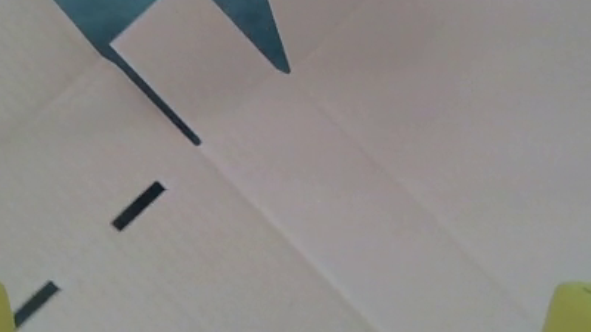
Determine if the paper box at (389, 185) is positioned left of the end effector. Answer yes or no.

no

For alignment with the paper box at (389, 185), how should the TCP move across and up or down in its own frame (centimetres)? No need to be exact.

Move the gripper 4 centimetres right and 5 centimetres down.

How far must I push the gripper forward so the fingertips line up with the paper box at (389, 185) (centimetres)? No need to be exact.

About 10 centimetres, forward only.

